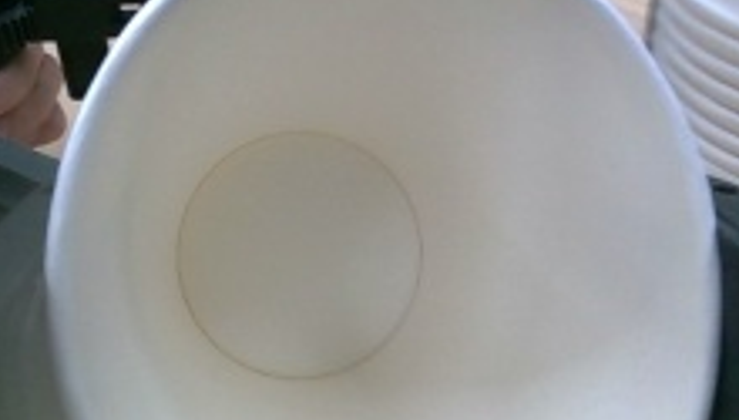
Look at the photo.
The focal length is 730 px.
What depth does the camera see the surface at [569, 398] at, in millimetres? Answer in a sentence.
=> I'd estimate 93 mm.
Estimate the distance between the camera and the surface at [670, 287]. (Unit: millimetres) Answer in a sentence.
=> Its depth is about 84 mm.
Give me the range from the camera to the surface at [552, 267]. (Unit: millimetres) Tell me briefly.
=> About 99 mm.
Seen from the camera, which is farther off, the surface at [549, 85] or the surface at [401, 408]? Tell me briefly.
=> Looks like the surface at [401, 408].
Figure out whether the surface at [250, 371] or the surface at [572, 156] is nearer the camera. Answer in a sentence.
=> That would be the surface at [572, 156].
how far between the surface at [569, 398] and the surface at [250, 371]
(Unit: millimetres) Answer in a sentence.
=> I'd say 51 mm.
